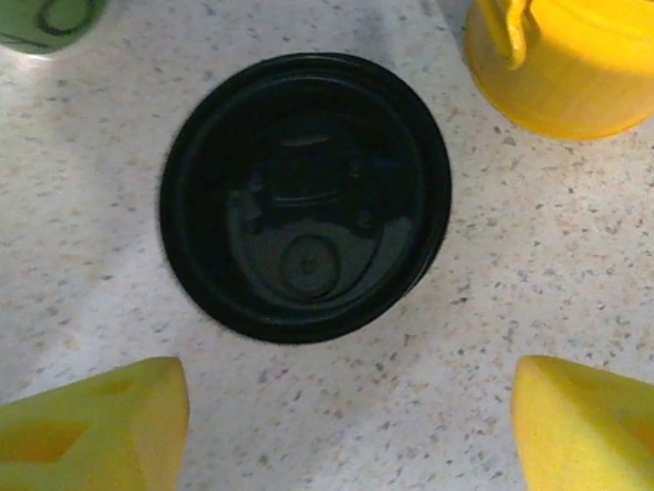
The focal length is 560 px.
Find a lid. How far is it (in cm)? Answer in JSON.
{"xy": [306, 186], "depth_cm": 18.8}
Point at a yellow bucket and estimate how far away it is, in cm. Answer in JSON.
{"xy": [577, 56], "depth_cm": 16.1}
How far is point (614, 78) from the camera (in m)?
0.166
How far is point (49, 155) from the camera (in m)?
0.258
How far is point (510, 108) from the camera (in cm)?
22.9
